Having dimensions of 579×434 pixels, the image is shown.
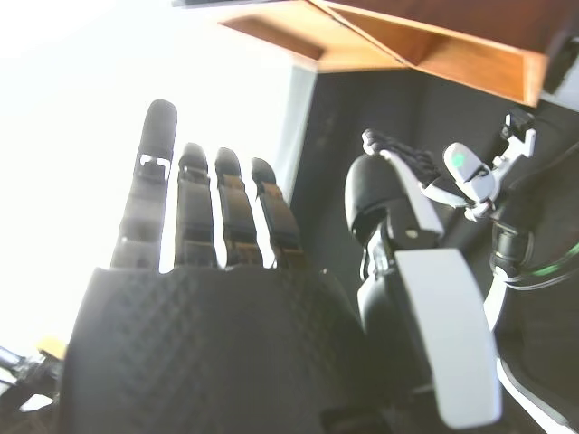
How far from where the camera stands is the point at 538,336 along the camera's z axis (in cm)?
65.7
